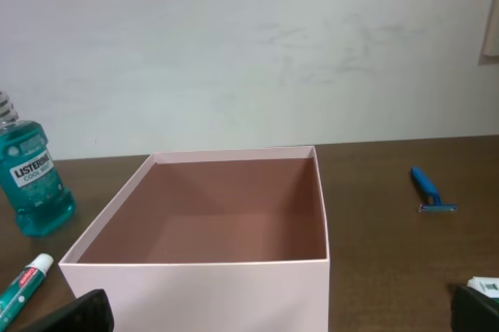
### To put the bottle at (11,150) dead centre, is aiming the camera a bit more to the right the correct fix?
no

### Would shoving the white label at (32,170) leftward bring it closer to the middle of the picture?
no

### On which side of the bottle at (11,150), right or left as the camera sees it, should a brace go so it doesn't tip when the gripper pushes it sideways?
left

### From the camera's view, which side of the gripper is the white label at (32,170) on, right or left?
left

